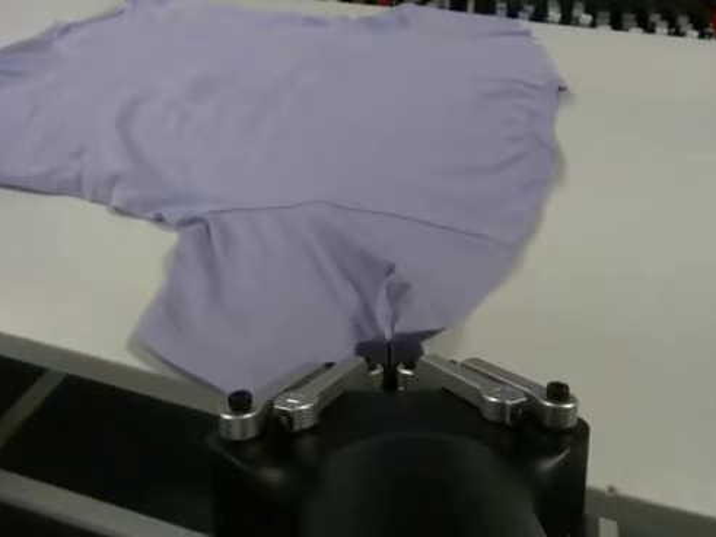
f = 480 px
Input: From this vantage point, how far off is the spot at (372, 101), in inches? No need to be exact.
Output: roughly 17 inches
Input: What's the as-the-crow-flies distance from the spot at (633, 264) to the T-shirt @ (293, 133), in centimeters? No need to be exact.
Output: roughly 27 centimeters
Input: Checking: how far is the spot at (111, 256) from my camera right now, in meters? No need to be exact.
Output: roughly 0.31 meters
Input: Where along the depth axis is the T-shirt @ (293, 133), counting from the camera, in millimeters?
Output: roughly 398 millimeters
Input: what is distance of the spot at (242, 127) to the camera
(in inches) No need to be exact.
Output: roughly 16 inches
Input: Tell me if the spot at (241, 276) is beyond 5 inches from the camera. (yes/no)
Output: yes
